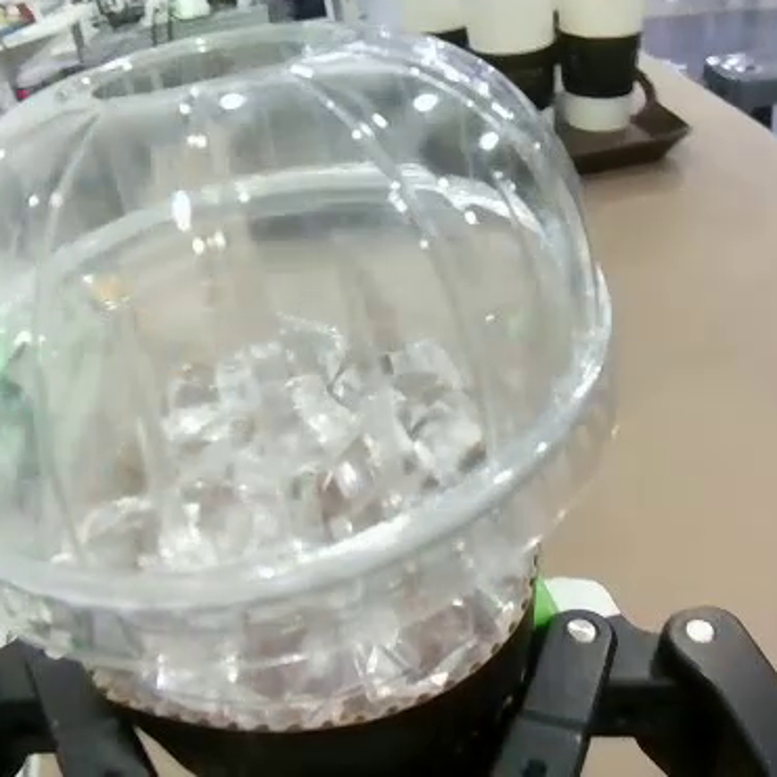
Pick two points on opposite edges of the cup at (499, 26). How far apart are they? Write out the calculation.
Real size ~ 7.2 cm
Opposite edges: (467, 27), (553, 25)
Apparent size = sqrt((553 - 467)**2 + (27 - 25)**2) = 86 px
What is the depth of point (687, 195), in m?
0.57
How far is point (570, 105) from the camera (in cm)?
67.2
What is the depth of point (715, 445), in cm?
35.4
